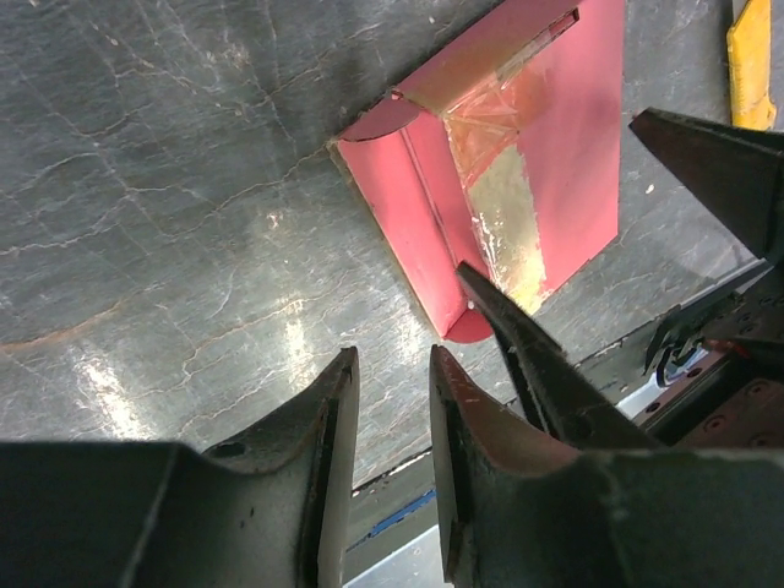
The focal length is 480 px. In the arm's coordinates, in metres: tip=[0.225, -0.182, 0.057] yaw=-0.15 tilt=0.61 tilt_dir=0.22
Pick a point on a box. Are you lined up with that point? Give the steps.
Box: pixel (483, 164)
Where the gripper would land if lowered vertically: (319, 276)
Error right in the image ≈ 0.049 m
Error up in the image ≈ 0.045 m
Image right, in the arm's axes = (cos(yaw), sin(yaw)) = (cos(-0.15), sin(-0.15)) = (0.989, -0.149)
Image up, in the arm's axes = (-sin(yaw), cos(yaw)) = (0.149, 0.989)
Move = error right × image right + error up × image up = 0.049 × (0.989, -0.149) + 0.045 × (0.149, 0.989) = (0.055, 0.037) m
Goal = tip + move = (0.225, -0.182) + (0.055, 0.037) = (0.280, -0.145) m
Distance to move = √(0.055² + 0.037²) = 0.066 m
Lined up (within 0.02 m)? 0.066 ≥ 0.02, so no
